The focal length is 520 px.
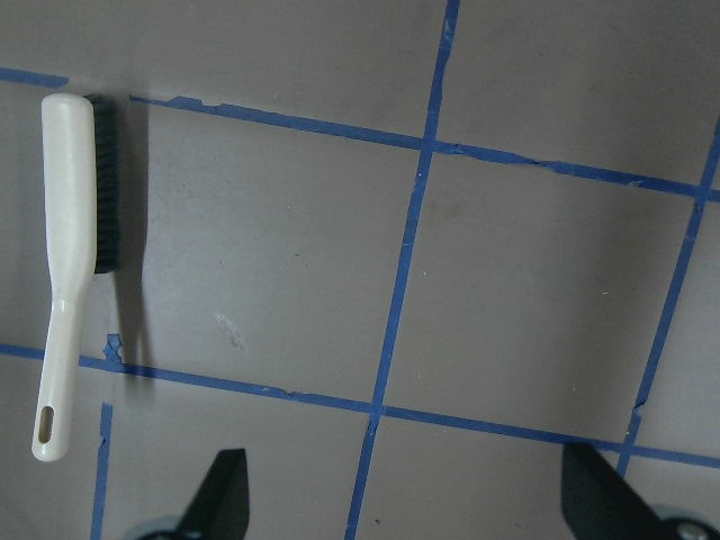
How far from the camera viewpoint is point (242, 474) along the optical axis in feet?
0.458

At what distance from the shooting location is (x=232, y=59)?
16.64 inches

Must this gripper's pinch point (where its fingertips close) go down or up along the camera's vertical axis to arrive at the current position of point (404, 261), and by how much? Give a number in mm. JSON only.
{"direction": "up", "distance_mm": 65}

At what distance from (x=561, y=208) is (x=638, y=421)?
0.695ft

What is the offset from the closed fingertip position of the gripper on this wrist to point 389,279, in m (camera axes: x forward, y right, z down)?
(0.296, 0.012, -0.049)

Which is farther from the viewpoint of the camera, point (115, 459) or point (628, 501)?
point (115, 459)

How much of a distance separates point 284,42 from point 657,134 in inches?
12.36

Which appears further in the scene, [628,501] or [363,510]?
[363,510]

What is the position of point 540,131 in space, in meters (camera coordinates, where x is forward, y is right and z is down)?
(0.430, 0.146, -0.114)

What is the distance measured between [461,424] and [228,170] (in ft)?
1.007

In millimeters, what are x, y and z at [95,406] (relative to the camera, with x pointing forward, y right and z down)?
(482, -247, 126)

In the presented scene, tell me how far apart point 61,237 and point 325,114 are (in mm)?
226

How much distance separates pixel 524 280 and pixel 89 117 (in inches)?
14.72

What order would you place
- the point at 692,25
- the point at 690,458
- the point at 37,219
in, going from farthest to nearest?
the point at 690,458 → the point at 37,219 → the point at 692,25

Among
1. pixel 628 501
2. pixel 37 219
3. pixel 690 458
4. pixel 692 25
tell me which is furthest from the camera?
pixel 690 458

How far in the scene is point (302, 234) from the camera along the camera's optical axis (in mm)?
449

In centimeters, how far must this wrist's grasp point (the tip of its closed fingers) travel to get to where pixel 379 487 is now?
36.6

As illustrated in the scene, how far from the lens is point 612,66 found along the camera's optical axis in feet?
1.377

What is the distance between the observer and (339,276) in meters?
0.456

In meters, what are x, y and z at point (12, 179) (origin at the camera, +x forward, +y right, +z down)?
(0.444, -0.298, -0.077)

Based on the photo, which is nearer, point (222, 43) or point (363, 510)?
point (222, 43)

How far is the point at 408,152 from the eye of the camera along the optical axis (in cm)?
43.5

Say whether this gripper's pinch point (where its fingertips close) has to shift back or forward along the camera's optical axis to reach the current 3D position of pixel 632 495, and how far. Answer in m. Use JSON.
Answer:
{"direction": "back", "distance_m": 0.045}

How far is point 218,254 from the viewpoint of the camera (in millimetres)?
454

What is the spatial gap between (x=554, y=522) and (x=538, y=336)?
7.41 inches

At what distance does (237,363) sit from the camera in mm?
473

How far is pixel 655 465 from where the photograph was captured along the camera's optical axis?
48.7 centimetres
